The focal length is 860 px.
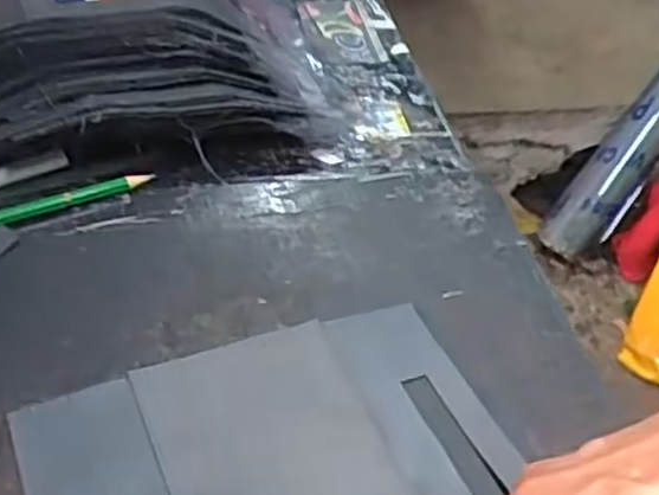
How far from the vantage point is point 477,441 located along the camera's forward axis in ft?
1.110

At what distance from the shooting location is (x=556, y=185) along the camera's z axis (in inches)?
77.47

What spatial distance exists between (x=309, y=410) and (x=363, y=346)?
0.042 meters

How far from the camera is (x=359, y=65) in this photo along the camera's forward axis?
0.602 metres

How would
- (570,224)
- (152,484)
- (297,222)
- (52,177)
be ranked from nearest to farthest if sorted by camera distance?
(152,484)
(297,222)
(52,177)
(570,224)

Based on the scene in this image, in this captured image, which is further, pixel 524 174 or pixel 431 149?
pixel 524 174

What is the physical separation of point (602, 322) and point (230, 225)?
1426 millimetres

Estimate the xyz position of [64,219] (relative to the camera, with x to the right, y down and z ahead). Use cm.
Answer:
(-13.3, -1.4, 42.5)

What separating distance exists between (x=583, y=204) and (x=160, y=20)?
1486 millimetres

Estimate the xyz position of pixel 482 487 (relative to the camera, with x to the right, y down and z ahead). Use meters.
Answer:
(0.057, 0.089, 0.319)

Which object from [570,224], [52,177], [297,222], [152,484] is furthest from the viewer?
[570,224]

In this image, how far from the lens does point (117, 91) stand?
0.464m

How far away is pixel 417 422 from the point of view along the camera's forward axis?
0.343 m

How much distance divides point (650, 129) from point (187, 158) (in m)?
1.482

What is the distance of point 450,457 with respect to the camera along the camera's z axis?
12.98 inches

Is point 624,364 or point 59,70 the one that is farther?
point 624,364

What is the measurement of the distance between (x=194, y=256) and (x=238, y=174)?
100mm

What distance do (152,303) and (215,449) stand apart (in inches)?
3.52

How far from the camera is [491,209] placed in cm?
45.2

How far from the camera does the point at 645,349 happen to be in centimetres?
160.7

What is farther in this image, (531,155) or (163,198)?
(531,155)

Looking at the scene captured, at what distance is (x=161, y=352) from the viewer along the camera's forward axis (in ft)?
1.177

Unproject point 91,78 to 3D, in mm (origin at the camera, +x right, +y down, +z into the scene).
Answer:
(-129, -91, 461)
